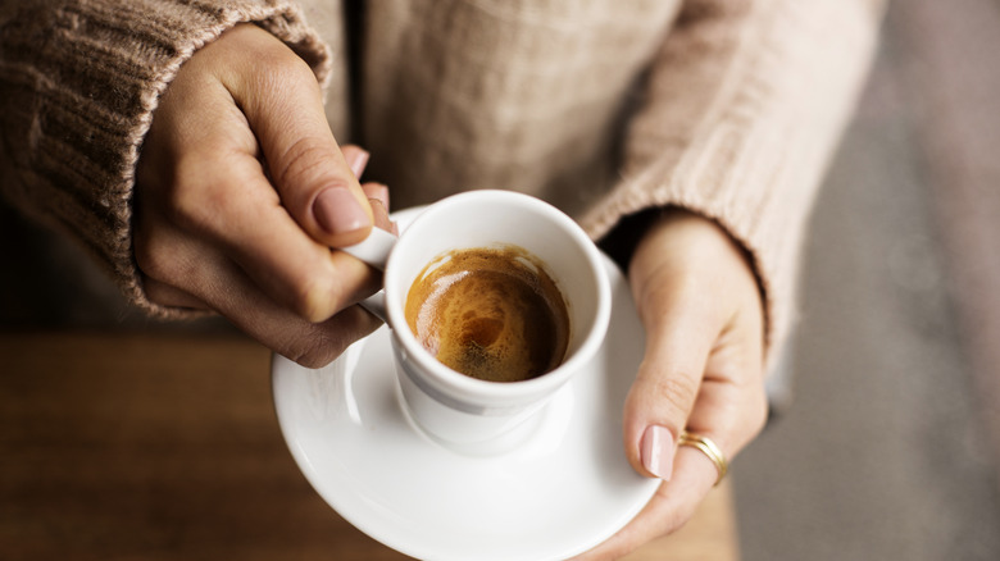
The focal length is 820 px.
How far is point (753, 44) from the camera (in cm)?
34.6
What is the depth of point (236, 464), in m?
0.335
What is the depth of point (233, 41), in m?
0.223
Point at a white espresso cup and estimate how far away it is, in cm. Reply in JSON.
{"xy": [475, 229], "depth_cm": 24.3}
